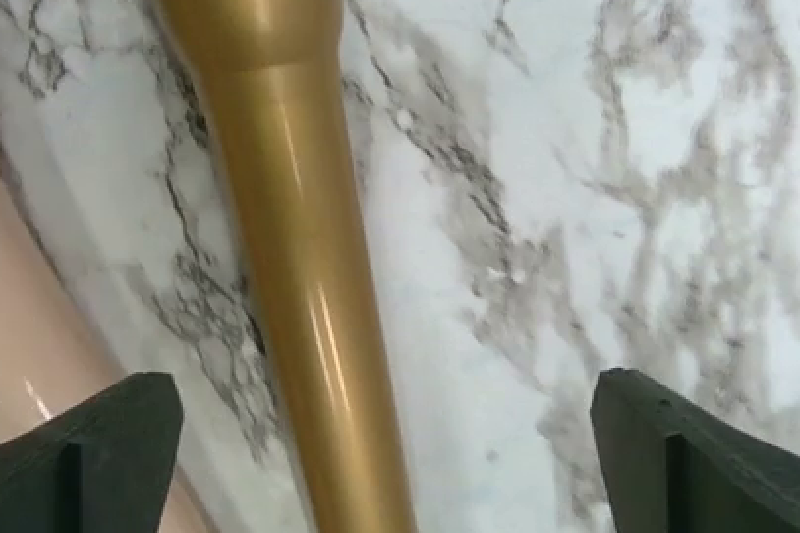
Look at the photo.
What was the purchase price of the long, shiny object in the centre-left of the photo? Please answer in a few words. The photo cannot show its price.
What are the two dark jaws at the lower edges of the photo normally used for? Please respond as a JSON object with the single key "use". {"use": "grasping and holding objects"}
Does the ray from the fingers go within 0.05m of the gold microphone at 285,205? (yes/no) Yes
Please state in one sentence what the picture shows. The picture shows a glossy gold rod-like object with a wider end lying on a white and grey marble-patterned surface, with part of a pale pink object at the left and two dark gripper jaws at the lower edges.
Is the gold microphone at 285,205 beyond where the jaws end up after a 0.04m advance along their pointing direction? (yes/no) Yes
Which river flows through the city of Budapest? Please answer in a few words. The Danube.
